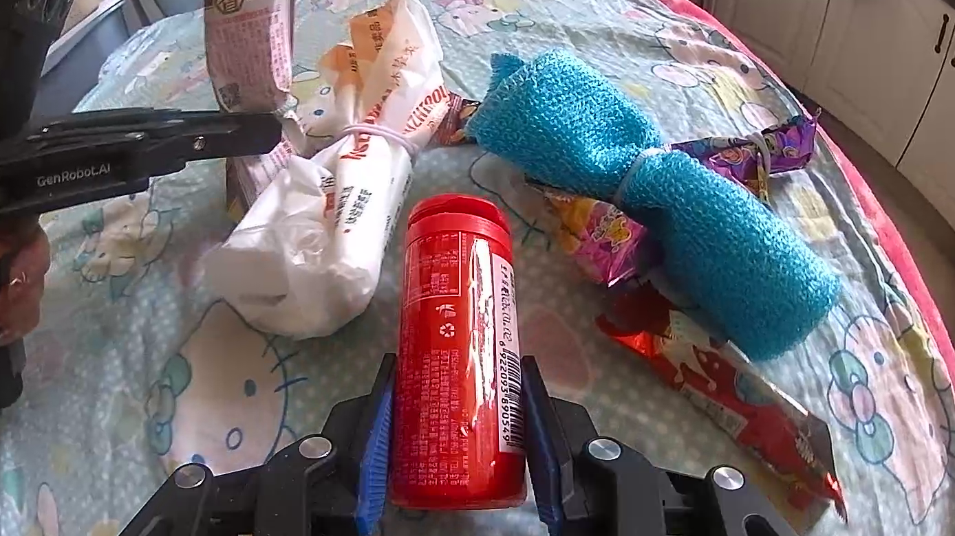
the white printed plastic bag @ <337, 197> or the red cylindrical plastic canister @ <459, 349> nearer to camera the red cylindrical plastic canister
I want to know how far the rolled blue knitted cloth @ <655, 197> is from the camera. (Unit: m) Approximately 0.128 m.
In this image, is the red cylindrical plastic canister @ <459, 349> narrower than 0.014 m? nope
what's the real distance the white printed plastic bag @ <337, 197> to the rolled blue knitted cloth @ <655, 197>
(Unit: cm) About 10.4 cm, straight-line.
